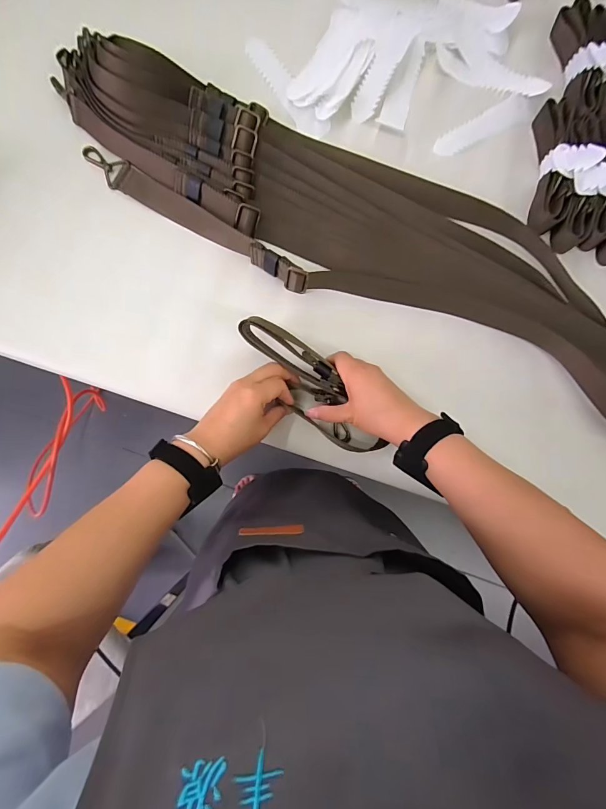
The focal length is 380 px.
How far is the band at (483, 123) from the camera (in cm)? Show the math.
Edge pixels: (433, 148), (531, 103)
Physical span ≈ 16.4 cm
Span in pixels = √((531 - 433)² + (148 - 103)²) = 108 px
Distance from the camera = focal length × physical span / span in pixels = 380 × 16.4 / 108 = 57.7 cm
